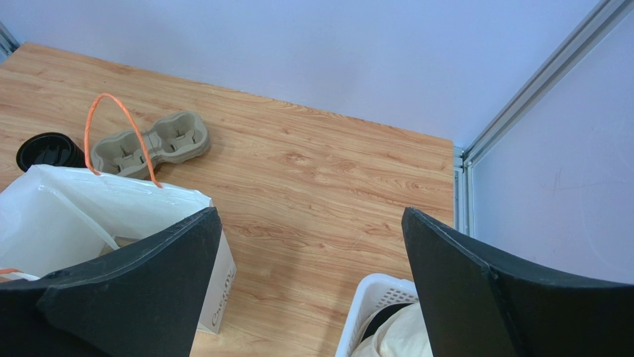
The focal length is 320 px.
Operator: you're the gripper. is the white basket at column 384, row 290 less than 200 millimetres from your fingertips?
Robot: no
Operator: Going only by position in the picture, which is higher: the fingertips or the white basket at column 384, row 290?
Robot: the fingertips
